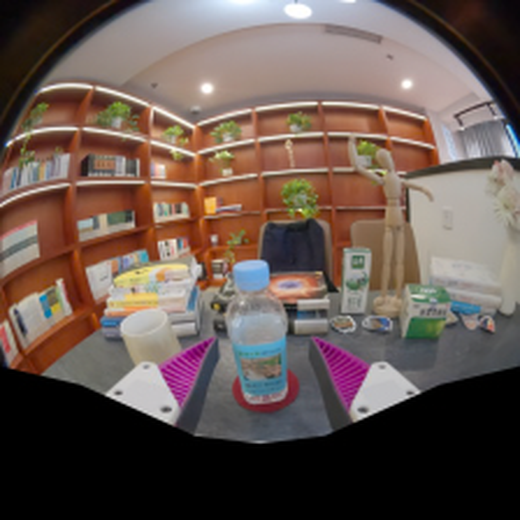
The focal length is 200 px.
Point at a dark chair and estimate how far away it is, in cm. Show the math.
Location: (295, 244)
Endpoints: (258, 255), (330, 255)
Apparent span = 330 − 258 = 72 px
True span ≈ 35.6 cm
Depth = focal length × true span / apparent span = 200 × 35.6 / 72 = 98.9 cm
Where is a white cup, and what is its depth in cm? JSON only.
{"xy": [149, 337], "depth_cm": 21.6}
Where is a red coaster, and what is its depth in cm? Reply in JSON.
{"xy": [293, 388], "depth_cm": 21.9}
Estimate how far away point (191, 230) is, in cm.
260.6
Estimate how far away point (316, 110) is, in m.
1.928
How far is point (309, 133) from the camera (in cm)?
189.7
